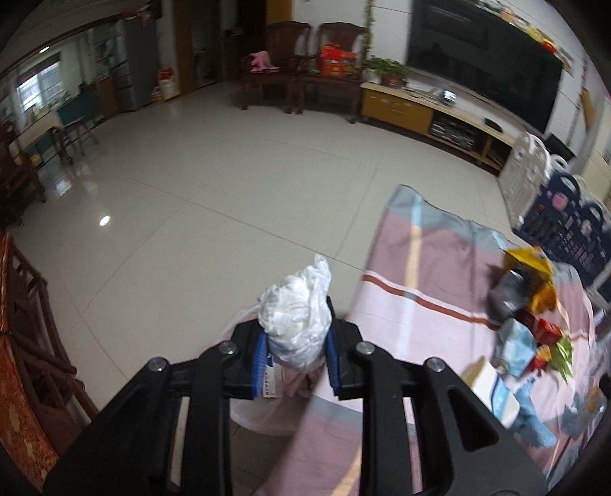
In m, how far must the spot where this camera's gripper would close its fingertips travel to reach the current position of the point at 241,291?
0.709

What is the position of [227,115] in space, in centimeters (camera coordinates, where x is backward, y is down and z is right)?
(-202.5, -130.7, -69.4)

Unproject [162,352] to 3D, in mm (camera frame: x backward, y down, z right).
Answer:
(-631, 357, -444)

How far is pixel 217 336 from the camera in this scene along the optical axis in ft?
2.260

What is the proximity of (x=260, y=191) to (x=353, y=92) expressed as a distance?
139.2cm

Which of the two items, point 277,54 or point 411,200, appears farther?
point 277,54

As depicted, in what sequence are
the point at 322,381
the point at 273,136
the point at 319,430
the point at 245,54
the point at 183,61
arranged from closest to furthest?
the point at 319,430 < the point at 322,381 < the point at 273,136 < the point at 183,61 < the point at 245,54

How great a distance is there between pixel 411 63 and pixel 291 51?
1261mm

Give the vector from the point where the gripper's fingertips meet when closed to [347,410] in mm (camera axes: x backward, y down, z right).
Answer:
(-47, 121, 48)

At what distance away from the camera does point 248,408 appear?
39.2cm

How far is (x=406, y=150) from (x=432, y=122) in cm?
45.0

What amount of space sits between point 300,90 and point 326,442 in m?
2.358

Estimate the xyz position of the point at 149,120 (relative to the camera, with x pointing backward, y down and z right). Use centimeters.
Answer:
(-221.3, -156.8, -184.1)

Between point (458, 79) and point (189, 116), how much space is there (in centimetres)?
279.9

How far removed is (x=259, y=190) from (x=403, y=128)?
1.621 metres

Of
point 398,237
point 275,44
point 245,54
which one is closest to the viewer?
point 398,237

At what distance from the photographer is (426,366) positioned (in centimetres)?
6.3

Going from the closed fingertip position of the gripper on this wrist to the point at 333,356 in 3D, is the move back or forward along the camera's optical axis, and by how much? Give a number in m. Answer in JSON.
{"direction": "back", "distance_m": 0.052}

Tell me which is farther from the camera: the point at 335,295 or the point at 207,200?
the point at 207,200

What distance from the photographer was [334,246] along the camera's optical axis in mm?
941

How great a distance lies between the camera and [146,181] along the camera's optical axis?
50.31 inches

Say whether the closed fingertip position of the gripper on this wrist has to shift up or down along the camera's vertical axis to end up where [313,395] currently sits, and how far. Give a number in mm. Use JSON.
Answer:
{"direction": "down", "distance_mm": 110}

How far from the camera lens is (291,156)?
1427mm

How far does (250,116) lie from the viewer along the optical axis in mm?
1961

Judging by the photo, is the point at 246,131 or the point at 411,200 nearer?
the point at 411,200

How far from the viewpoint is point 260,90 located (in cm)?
232.8

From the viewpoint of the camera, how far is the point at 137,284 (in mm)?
792
